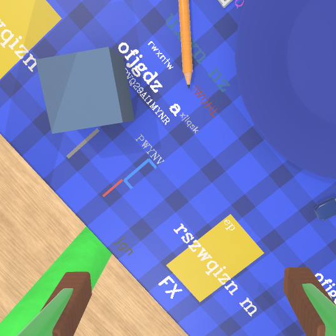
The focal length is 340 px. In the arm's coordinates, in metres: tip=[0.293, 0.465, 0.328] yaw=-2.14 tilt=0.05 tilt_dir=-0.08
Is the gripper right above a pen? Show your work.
Pen: pixel (185, 39)
Spot straight below the gripper: (189, 165)
Offset right in the picture: about -0.002 m
Offset up in the picture: about 0.122 m
Picture right, in the arm's axes = (cos(yaw), sin(yaw)) = (cos(-2.14), sin(-2.14)) = (-0.539, -0.842)
Picture up, in the arm's axes = (-sin(yaw), cos(yaw)) = (0.842, -0.539)
Move = offset right * picture right + offset up * picture up = -0.002 * (-0.539, -0.842) + 0.122 * (0.842, -0.539) = (0.104, -0.064) m
New position = tip + move = (0.293, 0.465) + (0.104, -0.064) = (0.397, 0.401) m
Distance to move = sqrt(0.104^2 + (-0.064)^2) = 0.122 m
Lined up (within 0.02 m)? 0.122 >= 0.02, so no
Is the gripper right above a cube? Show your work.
Cube: pixel (85, 89)
Spot straight below the gripper: (189, 165)
Offset right in the picture: about -0.085 m
Offset up in the picture: about 0.076 m
Picture right, in the arm's axes = (cos(yaw), sin(yaw)) = (cos(-2.14), sin(-2.14)) = (-0.539, -0.842)
Picture up, in the arm's axes = (-sin(yaw), cos(yaw)) = (0.842, -0.539)
Move = offset right * picture right + offset up * picture up = -0.085 * (-0.539, -0.842) + 0.076 * (0.842, -0.539) = (0.110, 0.031) m
New position = tip + move = (0.293, 0.465) + (0.110, 0.031) = (0.403, 0.496) m
Distance to move = sqrt(0.110^2 + 0.031^2) = 0.114 m
Lined up (within 0.02 m)? 0.114 >= 0.02, so no
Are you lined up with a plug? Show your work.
Plug: pixel (329, 207)
Spot straight below the gripper: (189, 165)
Offset right in the picture: about 0.143 m
Offset up in the picture: about -0.046 m
Picture right, in the arm's axes = (cos(yaw), sin(yaw)) = (cos(-2.14), sin(-2.14)) = (-0.539, -0.842)
Picture up, in the arm's axes = (-sin(yaw), cos(yaw)) = (0.842, -0.539)
Move = offset right * picture right + offset up * picture up = 0.143 * (-0.539, -0.842) + (-0.046) * (0.842, -0.539) = (-0.116, -0.096) m
New position = tip + move = (0.293, 0.465) + (-0.116, -0.096) = (0.177, 0.369) m
Distance to move = sqrt((-0.116)^2 + (-0.096)^2) = 0.151 m
Lined up (within 0.02 m)? 0.151 >= 0.02, so no
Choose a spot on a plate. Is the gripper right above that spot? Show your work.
Plate: pixel (324, 84)
Spot straight below the gripper: (189, 165)
Offset right in the picture: about 0.134 m
Offset up in the picture: about 0.078 m
Picture right, in the arm's axes = (cos(yaw), sin(yaw)) = (cos(-2.14), sin(-2.14)) = (-0.539, -0.842)
Picture up, in the arm's axes = (-sin(yaw), cos(yaw)) = (0.842, -0.539)
Move = offset right * picture right + offset up * picture up = 0.134 * (-0.539, -0.842) + 0.078 * (0.842, -0.539) = (-0.007, -0.155) m
New position = tip + move = (0.293, 0.465) + (-0.007, -0.155) = (0.286, 0.310) m
Distance to move = sqrt((-0.007)^2 + (-0.155)^2) = 0.155 m
Lined up (within 0.02 m)? 0.155 >= 0.02, so no
